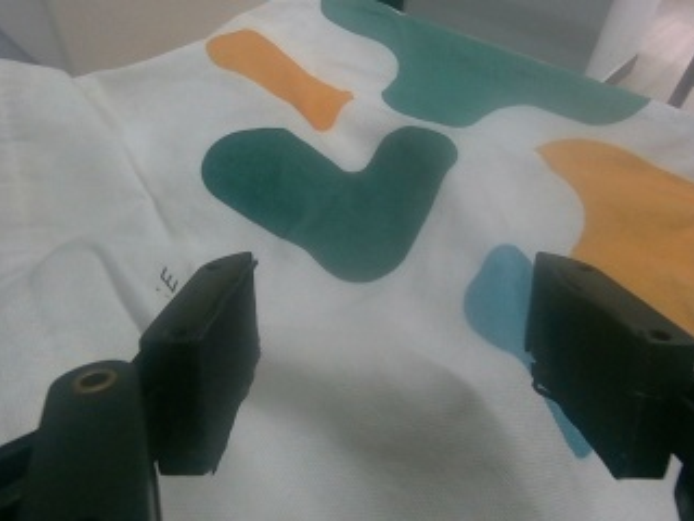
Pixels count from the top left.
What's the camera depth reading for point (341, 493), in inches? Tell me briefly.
4.7 inches or so.

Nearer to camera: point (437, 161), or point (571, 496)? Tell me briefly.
Closer: point (571, 496)

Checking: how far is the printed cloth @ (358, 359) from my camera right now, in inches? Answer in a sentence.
The depth is 5.3 inches.

